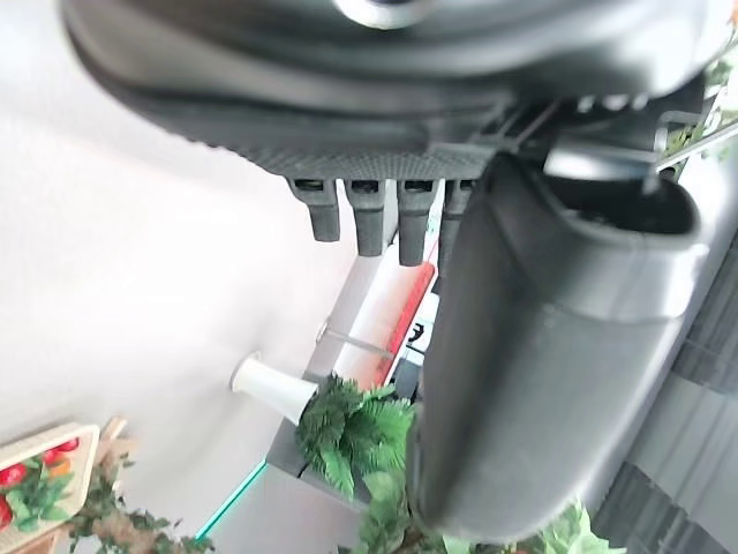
What is the depth value of the spot at pixel <551, 459>? Tell me briefly. -> The camera is separated from the spot at pixel <551, 459> by 2.6 inches.
Would you say the spot at pixel <512, 272> lies more than 1.1 inches from where the camera is? Answer yes or no. -> Yes.
What is the Euclidean distance between the spot at pixel <477, 195> and the spot at pixel <560, 249>? Tell me briefly. -> The distance from the spot at pixel <477, 195> to the spot at pixel <560, 249> is 0.7 inches.
